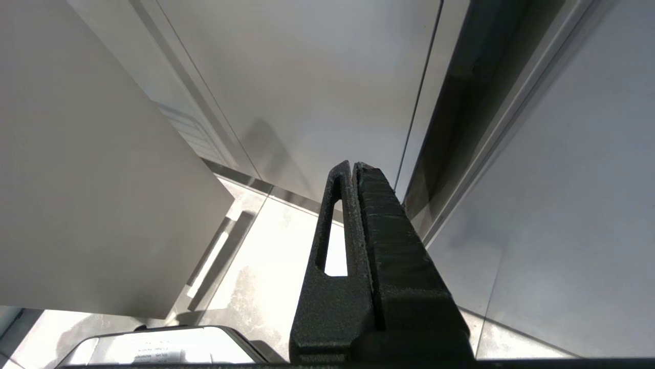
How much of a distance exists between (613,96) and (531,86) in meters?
0.040

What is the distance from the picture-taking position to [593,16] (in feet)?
0.425

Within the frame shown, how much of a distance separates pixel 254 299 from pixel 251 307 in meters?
0.020

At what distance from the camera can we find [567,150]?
0.187 metres

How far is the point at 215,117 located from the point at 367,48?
392mm

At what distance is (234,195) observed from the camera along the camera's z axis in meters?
0.934

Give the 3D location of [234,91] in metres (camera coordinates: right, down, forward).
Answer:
(-0.138, -0.137, 0.481)

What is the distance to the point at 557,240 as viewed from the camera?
272 millimetres

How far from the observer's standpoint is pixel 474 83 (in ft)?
0.903

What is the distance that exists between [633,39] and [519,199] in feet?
0.470

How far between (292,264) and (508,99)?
2.338 feet

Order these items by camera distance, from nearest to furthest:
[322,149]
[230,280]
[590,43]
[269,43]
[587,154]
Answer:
[590,43]
[587,154]
[269,43]
[322,149]
[230,280]

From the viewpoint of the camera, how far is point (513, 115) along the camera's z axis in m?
0.200

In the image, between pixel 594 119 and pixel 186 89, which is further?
pixel 186 89

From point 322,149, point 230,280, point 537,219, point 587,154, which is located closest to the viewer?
point 587,154

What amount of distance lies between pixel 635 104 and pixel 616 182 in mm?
64

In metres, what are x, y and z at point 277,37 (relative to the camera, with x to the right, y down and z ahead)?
(-0.053, -0.152, 0.336)

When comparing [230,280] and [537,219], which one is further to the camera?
[230,280]

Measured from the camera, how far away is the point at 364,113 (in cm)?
38.1

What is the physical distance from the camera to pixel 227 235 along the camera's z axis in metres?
0.886

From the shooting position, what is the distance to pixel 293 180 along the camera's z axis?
0.723 m

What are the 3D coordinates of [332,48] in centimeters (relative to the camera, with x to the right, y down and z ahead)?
(0.3, -13.1, 31.5)
